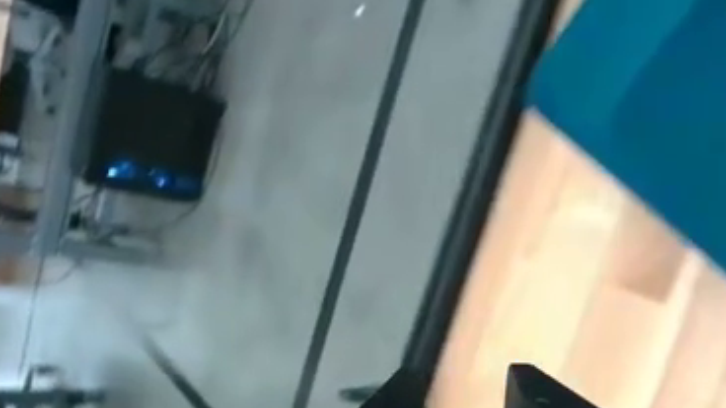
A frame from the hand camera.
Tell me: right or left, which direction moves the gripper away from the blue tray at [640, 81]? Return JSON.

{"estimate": "left"}

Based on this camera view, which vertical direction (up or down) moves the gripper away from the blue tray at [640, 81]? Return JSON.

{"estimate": "down"}

